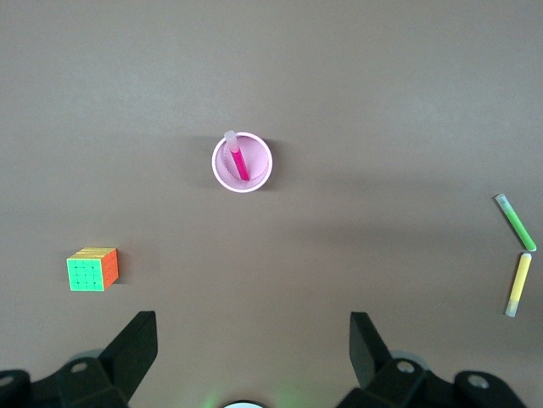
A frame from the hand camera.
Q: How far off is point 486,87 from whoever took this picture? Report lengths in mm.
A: 564 mm
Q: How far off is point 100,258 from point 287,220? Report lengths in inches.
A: 13.1 in
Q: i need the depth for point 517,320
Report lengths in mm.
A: 664 mm
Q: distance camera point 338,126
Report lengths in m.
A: 0.575 m
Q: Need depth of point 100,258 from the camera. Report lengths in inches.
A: 22.2 in
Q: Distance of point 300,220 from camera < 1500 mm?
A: Yes
